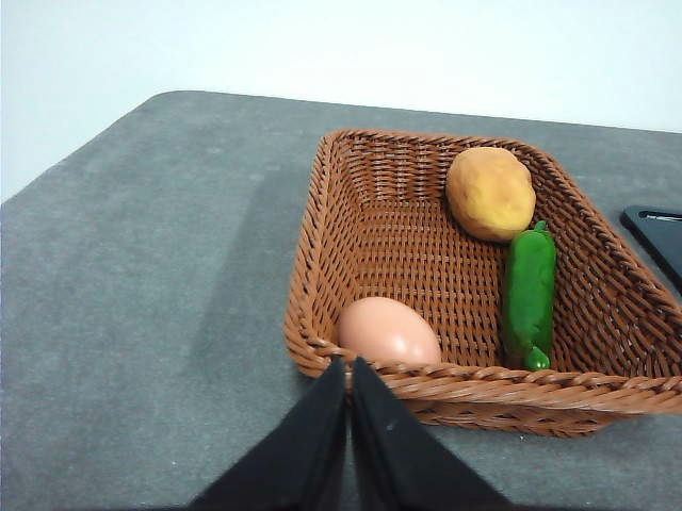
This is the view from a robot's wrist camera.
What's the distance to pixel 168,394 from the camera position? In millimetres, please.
254 mm.
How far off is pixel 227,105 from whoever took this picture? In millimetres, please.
662 mm.
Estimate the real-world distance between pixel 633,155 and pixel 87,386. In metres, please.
0.634 m.
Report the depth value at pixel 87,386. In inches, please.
10.0 in.
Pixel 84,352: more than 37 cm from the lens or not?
No.
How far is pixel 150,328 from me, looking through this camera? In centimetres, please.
29.3 cm.
